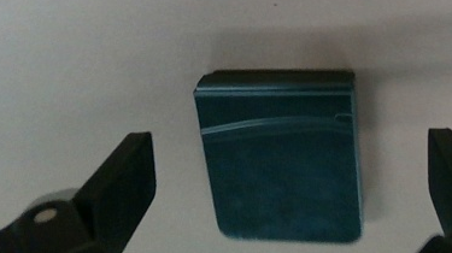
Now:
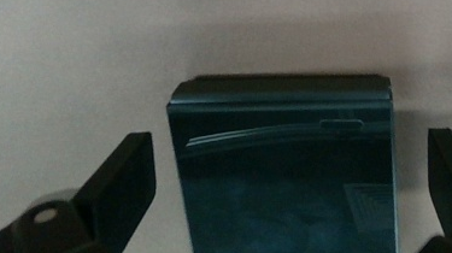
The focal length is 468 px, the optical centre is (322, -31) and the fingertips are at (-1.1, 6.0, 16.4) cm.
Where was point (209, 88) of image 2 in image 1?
[226, 79]
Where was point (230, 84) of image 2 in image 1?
[243, 77]
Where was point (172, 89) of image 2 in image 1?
[198, 79]
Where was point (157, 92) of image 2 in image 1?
[186, 81]
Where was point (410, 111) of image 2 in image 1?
[383, 103]
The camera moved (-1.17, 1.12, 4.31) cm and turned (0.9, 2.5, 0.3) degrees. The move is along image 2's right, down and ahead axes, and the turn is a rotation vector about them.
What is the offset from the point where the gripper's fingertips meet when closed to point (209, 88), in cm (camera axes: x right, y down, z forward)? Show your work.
Same point in image 1: (226, 79)
Lens distortion: small
Without the rotation = (226, 79) rotated by (-0.9, -2.5, -0.3) degrees = (205, 88)
Shift in x = 205 - 209 = -4 px, too small to triangulate
Depth by eye ≈ 14.6 cm
Right of the camera = (x - centre x) · depth / focal length = (209 - 322) · 14.6 / 468 = -3.5 cm
Down from the camera = (y - centre y) · depth / focal length = (88 - (-31)) · 14.6 / 468 = 3.7 cm
Offset = (right, down, depth) - fingertips = (-3.5, 3.7, 14.6) - (-1.1, 6.0, 16.4) = (-2.4, -2.3, -1.8) cm
Between the fingers? no
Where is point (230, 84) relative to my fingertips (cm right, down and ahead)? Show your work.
Same point in image 1: (243, 77)
Lens distortion: small
Without the rotation = (243, 77) rotated by (-0.9, -2.5, -0.3) degrees = (222, 86)
Shift in x = 222 - 230 = -8 px, too small to triangulate
Depth by eye ≈ 14.9 cm
Right of the camera = (x - centre x) · depth / focal length = (230 - 322) · 14.9 / 468 = -2.9 cm
Down from the camera = (y - centre y) · depth / focal length = (84 - (-31)) · 14.9 / 468 = 3.7 cm
Offset = (right, down, depth) - fingertips = (-2.9, 3.7, 14.9) - (-1.1, 6.0, 16.4) = (-1.8, -2.3, -1.5) cm
Between the fingers? no
